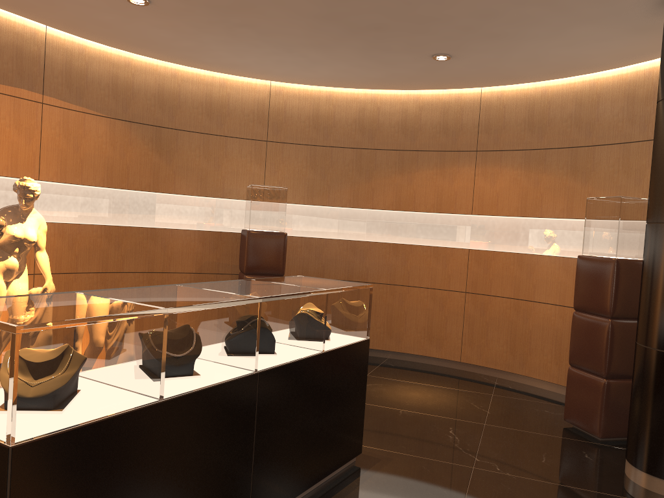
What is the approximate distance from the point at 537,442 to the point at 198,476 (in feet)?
10.0

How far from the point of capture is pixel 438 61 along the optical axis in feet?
18.8

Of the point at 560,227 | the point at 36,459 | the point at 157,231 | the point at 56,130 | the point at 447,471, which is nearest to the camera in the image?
the point at 36,459

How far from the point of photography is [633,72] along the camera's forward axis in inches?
217

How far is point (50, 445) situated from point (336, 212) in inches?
219

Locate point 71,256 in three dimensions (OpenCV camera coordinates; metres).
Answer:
(-2.69, 0.08, 5.95)

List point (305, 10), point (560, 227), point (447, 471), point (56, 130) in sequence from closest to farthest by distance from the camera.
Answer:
point (447, 471) → point (305, 10) → point (56, 130) → point (560, 227)

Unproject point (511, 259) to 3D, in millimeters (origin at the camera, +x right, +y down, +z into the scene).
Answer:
(2020, 121, 6480)

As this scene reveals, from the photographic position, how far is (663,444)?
3744mm

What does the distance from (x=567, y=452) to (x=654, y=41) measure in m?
3.41

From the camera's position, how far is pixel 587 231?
4.96m

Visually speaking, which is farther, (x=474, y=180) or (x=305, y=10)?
(x=474, y=180)

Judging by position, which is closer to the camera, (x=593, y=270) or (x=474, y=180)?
(x=593, y=270)

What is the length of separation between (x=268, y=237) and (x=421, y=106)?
251 cm

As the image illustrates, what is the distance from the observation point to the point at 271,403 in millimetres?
2966

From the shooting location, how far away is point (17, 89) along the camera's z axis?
535 centimetres

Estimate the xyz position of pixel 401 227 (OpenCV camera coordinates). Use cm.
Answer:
(85, -26, 711)

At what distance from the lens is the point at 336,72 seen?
20.9 ft

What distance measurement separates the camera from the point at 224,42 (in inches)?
220

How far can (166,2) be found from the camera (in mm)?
4649

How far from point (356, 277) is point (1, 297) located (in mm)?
5220

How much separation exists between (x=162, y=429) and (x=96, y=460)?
0.31m

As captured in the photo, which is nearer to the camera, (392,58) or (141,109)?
(392,58)
